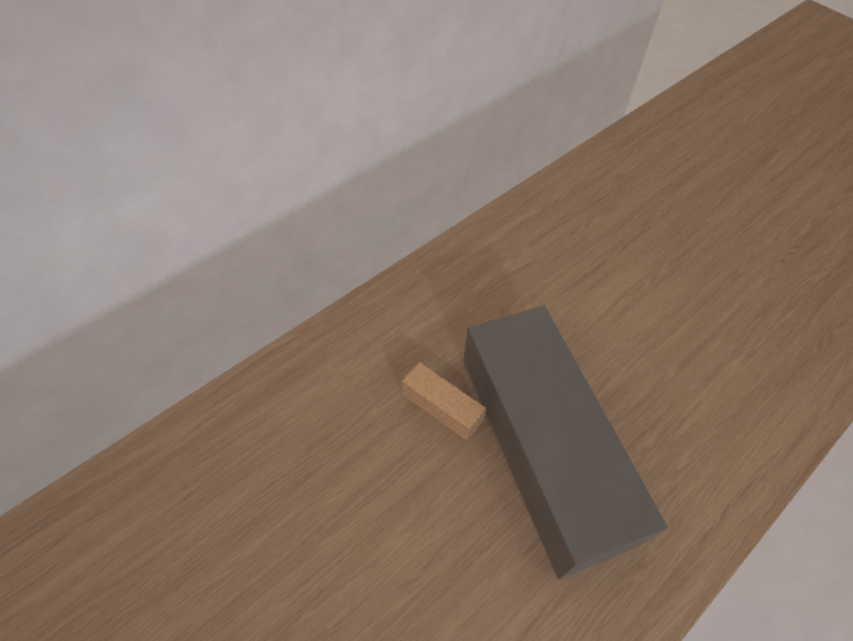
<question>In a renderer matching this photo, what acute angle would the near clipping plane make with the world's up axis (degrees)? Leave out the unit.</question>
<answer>56</answer>
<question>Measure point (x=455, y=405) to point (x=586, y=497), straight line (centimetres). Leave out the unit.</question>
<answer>16</answer>
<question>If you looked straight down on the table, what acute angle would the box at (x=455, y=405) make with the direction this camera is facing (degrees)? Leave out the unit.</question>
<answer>52</answer>
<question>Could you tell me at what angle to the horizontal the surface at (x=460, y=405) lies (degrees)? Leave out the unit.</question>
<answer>0</answer>
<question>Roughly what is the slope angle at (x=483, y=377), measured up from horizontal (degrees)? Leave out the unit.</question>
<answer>89</answer>
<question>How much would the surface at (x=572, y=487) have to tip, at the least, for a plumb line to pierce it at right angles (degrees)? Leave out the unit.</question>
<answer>0</answer>
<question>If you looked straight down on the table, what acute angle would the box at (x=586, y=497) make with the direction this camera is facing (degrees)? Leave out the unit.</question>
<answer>19</answer>
